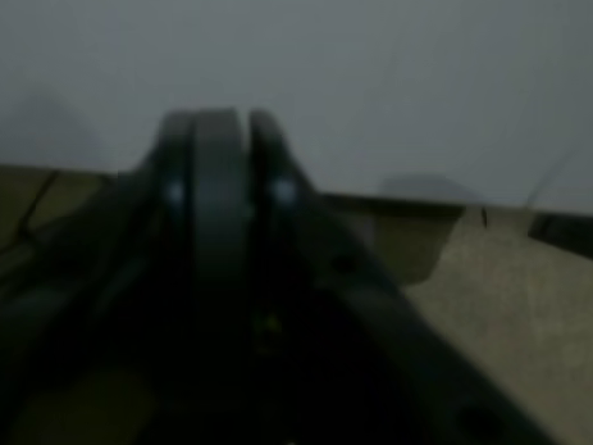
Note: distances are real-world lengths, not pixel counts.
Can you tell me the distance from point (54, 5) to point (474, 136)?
0.129 m

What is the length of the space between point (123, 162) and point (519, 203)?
0.366 ft

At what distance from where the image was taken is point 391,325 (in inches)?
3.07

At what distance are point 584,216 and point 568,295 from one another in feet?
2.767

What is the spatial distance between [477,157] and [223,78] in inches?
2.76

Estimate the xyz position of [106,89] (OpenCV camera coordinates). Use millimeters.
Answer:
(-58, -40, 204)

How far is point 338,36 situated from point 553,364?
0.913 meters

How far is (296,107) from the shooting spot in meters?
0.185

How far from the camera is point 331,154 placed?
18.5 cm

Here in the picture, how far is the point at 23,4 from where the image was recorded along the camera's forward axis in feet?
0.680

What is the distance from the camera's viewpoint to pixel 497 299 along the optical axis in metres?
0.997

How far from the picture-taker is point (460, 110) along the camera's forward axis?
0.170m

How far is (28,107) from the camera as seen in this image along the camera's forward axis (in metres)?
0.216

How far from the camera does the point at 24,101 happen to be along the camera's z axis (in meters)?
0.216

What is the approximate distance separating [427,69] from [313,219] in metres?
0.089

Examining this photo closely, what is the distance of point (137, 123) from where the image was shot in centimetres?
20.3

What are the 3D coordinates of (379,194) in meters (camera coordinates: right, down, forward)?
(0.021, -0.007, 0.183)

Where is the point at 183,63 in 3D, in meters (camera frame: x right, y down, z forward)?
(-0.032, -0.045, 0.194)
